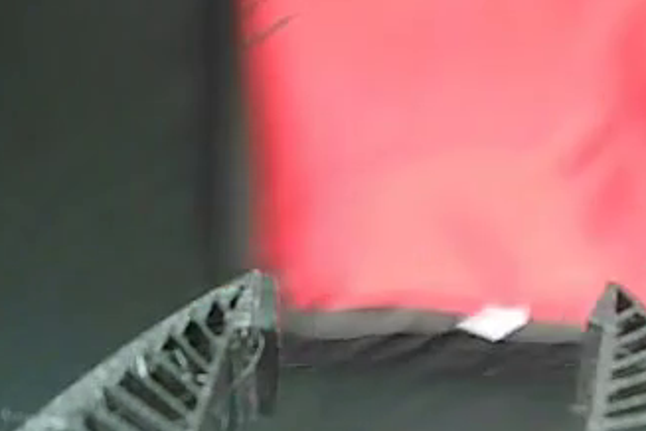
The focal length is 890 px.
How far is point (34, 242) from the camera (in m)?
0.312
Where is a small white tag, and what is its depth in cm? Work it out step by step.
Pixel: (490, 323)
Endpoints: (459, 324), (524, 324)
Span in the image = 524 - 459 = 65 px
Real span ≈ 2.1 cm
Distance from the camera = focal length * real span / span in the image = 890 * 2.1 / 65 = 28.8 cm
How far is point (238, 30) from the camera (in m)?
0.328
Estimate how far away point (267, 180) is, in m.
0.302
